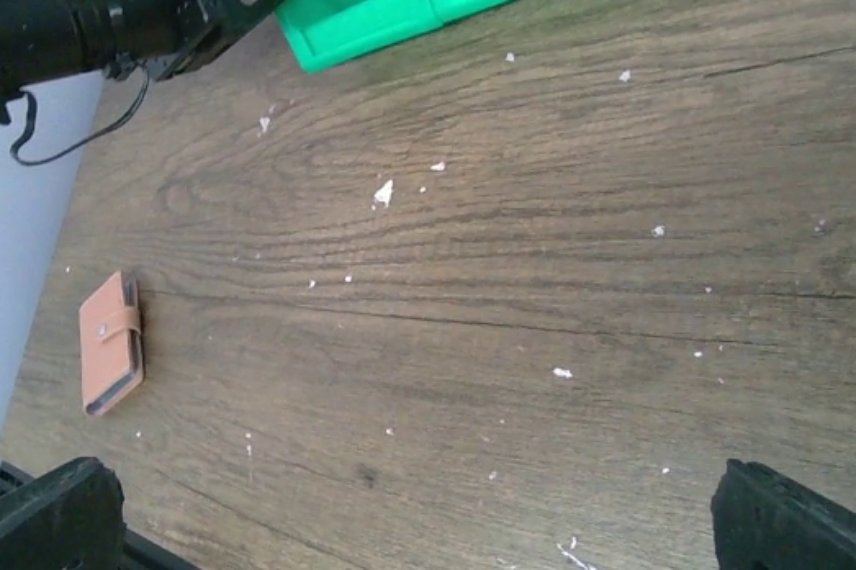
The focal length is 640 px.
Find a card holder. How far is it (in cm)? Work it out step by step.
Pixel: (110, 318)
Endpoints: (108, 279), (113, 405)
Apparent size = √((113 − 108)² + (405 − 279)²) = 126 px
Physical size ≈ 11.3 cm
Depth = focal length × physical size ÷ apparent size = 640 × 11.3 ÷ 126 = 57.4 cm
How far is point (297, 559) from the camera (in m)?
0.372
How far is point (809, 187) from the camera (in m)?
0.254
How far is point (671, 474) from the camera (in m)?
0.258
